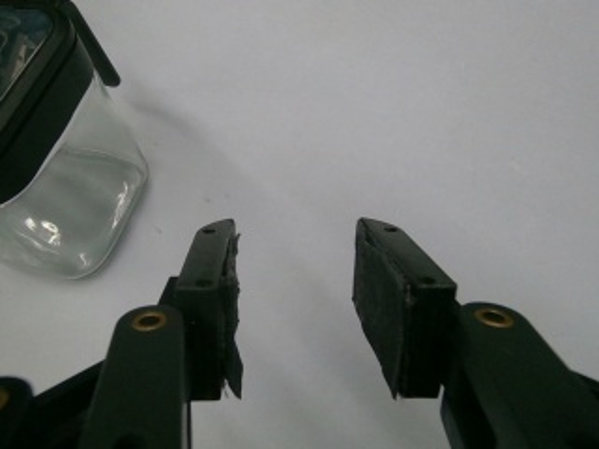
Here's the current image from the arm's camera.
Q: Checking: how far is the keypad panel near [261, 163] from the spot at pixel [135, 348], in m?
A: can't see any keypad panel
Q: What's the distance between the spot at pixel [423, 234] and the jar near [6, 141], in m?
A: 0.16 m
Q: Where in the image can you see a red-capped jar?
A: not in the image
